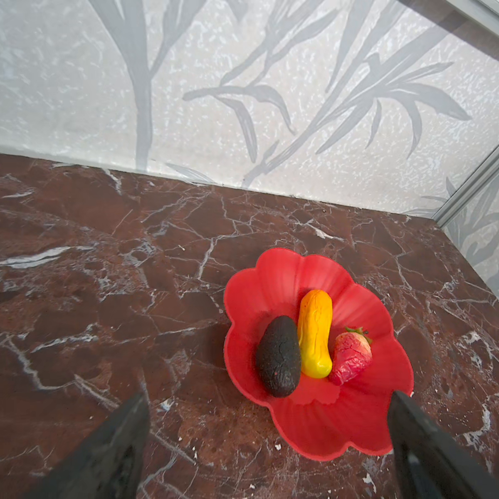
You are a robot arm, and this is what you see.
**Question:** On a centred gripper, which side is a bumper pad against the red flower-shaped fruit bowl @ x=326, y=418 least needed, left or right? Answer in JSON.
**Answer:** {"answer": "left"}

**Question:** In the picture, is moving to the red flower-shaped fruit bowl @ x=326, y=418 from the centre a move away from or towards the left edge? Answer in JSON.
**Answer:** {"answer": "away from"}

